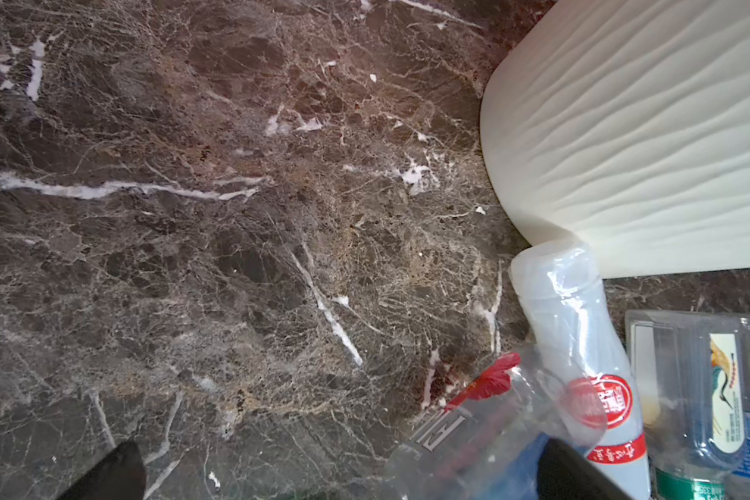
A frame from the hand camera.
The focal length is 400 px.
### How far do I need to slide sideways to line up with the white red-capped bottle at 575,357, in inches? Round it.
Measured left/right from the fingertips, the white red-capped bottle at 575,357 sits 6 inches to the right.

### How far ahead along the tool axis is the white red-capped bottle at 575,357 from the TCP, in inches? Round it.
The gripper's remaining advance to be level with the white red-capped bottle at 575,357 is 6 inches.

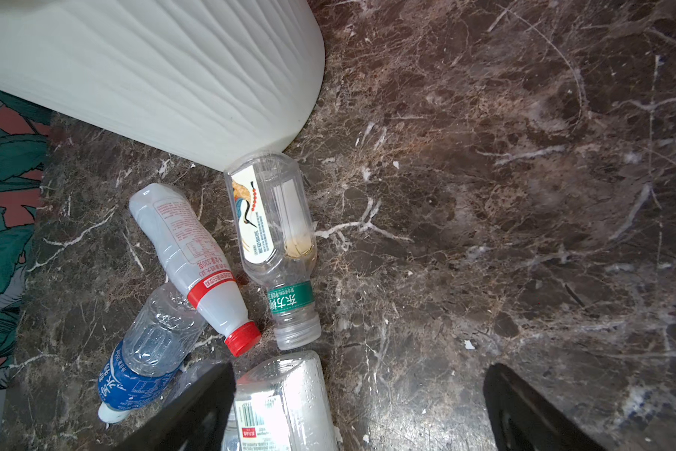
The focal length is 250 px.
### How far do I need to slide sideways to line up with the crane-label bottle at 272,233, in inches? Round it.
Measured left/right from the fingertips, the crane-label bottle at 272,233 sits 3 inches to the left.

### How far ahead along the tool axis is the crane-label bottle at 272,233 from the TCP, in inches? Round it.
The gripper's remaining advance to be level with the crane-label bottle at 272,233 is 5 inches.

